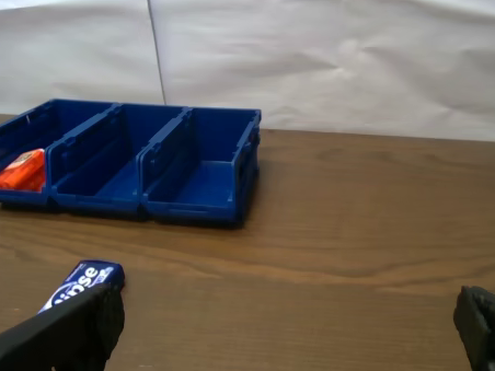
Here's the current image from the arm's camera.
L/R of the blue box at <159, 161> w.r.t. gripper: left
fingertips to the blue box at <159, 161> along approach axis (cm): 27
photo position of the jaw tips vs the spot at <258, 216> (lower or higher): lower
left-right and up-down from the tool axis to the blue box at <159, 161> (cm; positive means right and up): [-15, -9]
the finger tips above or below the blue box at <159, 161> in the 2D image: below
